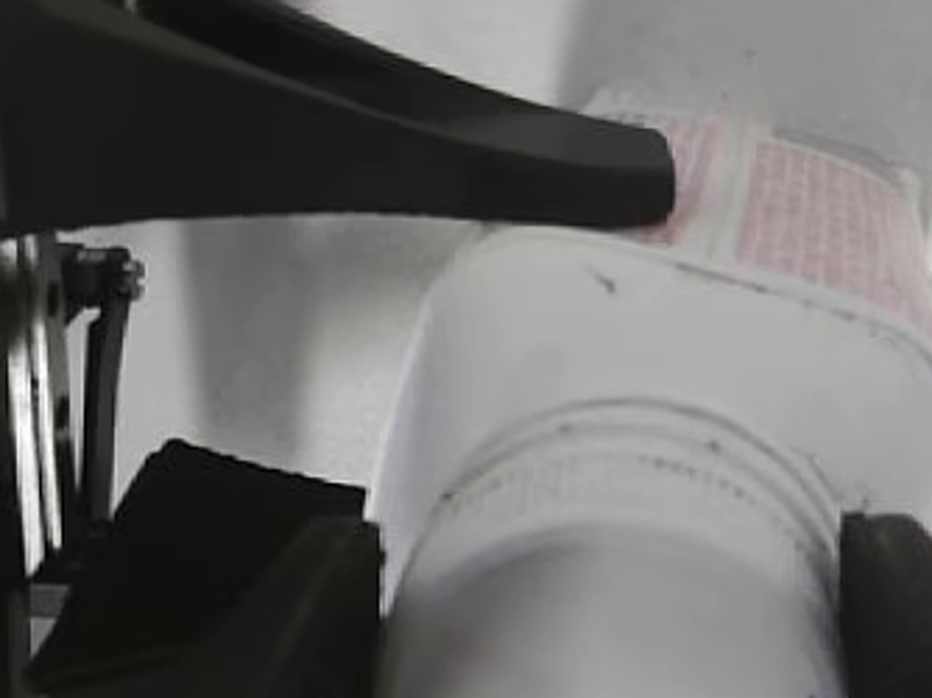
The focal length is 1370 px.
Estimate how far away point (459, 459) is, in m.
0.125
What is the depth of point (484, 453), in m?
0.121
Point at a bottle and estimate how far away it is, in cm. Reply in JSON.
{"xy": [643, 422], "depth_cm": 11.9}
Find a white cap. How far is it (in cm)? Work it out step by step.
Pixel: (612, 696)
Edges: (388, 647), (840, 697)
Apparent span = √((840 - 388)² + (697 - 647)²) = 455 px
Actual span ≈ 3.7 cm
Distance from the camera = focal length × actual span / apparent span = 1370 × 3.7 / 455 = 11.1 cm
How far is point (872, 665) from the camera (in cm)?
10.5
